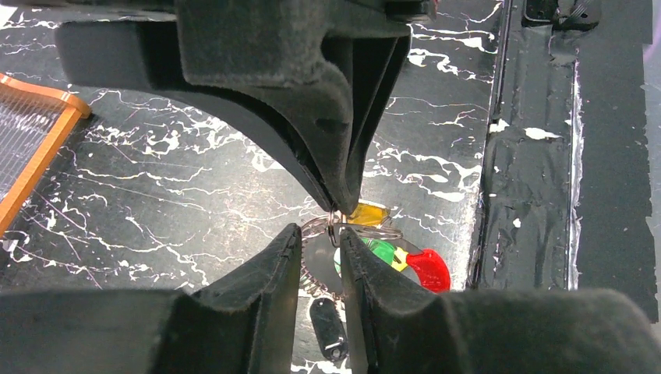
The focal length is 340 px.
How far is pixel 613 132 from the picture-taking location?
292 millimetres

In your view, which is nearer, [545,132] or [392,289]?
[392,289]

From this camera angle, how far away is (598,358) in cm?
2.9

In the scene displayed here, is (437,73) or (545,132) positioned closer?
(545,132)

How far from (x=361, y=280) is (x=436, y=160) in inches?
9.87

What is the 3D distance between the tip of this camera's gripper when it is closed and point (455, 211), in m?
0.181

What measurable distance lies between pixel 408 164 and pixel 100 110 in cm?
36.9

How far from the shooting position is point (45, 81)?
443 mm

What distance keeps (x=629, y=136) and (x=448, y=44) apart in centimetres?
18.5

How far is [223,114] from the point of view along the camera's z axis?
0.293 feet

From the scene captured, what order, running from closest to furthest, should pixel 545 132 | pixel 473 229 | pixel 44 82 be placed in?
1. pixel 473 229
2. pixel 545 132
3. pixel 44 82

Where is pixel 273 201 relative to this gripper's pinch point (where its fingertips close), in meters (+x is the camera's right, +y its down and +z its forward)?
(-0.045, -0.007, 0.171)

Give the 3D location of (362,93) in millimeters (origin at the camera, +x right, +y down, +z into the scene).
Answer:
(13, -33, 116)

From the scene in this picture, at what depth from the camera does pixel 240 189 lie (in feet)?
1.087

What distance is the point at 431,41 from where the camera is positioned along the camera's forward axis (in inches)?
14.29

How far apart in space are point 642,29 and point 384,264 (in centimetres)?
41.4

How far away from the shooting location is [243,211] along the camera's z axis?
1.056 ft

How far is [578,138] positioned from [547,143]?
0.026m

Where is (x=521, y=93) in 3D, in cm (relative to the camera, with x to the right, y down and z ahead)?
(19.1, -9.4, 32.5)

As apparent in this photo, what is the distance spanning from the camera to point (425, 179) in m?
0.304

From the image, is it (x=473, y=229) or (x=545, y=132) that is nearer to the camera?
(x=473, y=229)

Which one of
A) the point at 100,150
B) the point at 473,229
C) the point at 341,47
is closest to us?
the point at 341,47

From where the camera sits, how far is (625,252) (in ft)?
0.836

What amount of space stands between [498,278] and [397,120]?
16.8 centimetres

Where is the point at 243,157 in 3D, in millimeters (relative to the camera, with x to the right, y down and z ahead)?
(-83, -34, 345)

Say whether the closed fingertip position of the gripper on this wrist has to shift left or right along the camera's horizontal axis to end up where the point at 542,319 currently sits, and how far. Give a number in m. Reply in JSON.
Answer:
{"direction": "right", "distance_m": 0.023}

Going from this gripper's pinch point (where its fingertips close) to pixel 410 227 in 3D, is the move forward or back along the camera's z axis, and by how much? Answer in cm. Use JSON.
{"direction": "forward", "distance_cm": 14.1}
